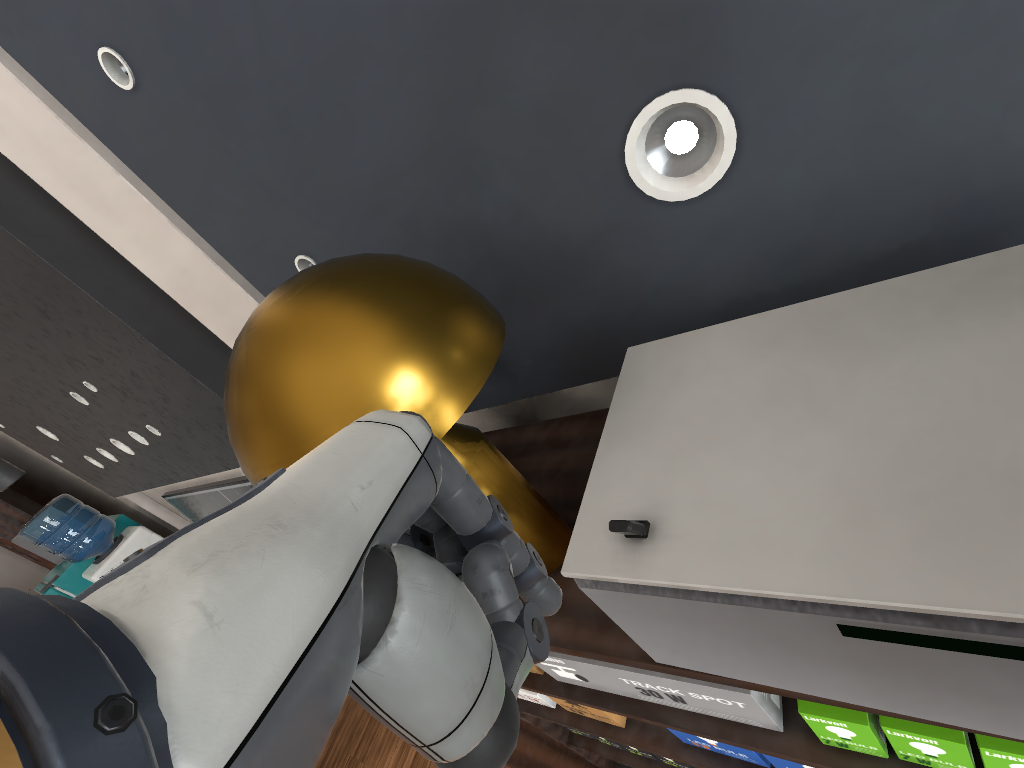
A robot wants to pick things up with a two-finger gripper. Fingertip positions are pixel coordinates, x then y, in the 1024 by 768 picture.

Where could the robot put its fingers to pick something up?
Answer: [[606, 523], [667, 549]]

